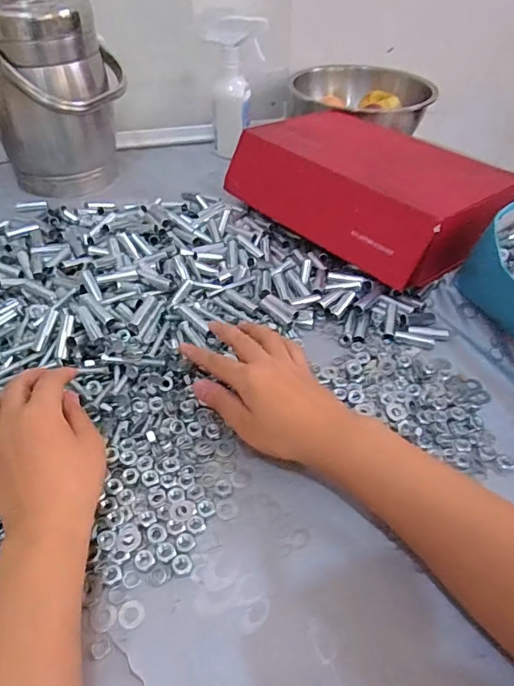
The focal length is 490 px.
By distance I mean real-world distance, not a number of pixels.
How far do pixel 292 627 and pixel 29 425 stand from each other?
206 millimetres

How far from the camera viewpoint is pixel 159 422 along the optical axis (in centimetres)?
39.7

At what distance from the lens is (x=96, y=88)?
0.67 metres

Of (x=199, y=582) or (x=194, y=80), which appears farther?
(x=194, y=80)

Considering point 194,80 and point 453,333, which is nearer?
point 453,333

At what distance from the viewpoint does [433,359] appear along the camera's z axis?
47.3 cm

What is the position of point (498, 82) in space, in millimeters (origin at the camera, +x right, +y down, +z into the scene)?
(594, -640, 1261)

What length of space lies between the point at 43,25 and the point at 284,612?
26.81 inches

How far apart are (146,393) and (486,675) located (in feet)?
1.00

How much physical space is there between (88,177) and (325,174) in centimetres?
36.4

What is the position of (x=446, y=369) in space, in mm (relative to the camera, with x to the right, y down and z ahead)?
(176, 25, 463)

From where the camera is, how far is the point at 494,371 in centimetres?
46.7

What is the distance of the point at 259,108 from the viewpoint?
36.57 inches

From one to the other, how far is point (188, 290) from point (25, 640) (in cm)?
32.6

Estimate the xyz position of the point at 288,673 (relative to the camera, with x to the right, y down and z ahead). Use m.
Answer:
(0.018, 0.189, 0.275)

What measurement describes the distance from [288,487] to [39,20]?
613 millimetres

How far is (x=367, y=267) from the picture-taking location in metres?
0.55

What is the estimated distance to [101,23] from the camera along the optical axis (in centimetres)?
77.5

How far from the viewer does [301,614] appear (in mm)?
297

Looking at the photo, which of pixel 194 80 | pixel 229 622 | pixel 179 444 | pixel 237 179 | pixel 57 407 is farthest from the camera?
pixel 194 80

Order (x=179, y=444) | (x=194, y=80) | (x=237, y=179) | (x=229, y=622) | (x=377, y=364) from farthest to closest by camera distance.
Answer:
1. (x=194, y=80)
2. (x=237, y=179)
3. (x=377, y=364)
4. (x=179, y=444)
5. (x=229, y=622)

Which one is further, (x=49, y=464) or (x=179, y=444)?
(x=179, y=444)

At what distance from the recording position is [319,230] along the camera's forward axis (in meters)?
0.58
